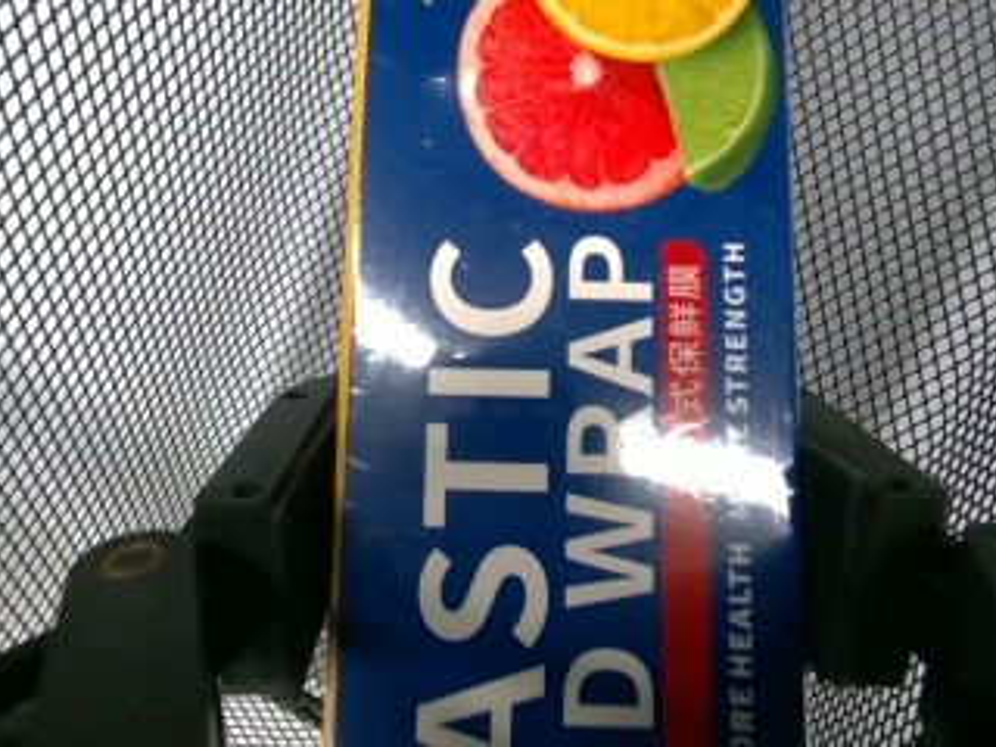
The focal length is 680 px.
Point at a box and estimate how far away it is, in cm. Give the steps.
Location: (571, 387)
Opposite edges: (350, 373), (795, 373)
Size in the image = 795 - 350 = 445 px
Actual size ≈ 5.3 cm
Distance = focal length · actual size / size in the image = 680 · 5.3 / 445 = 8.1 cm
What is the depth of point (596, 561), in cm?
7.8
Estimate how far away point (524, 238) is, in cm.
8.2
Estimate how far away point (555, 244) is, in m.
0.082
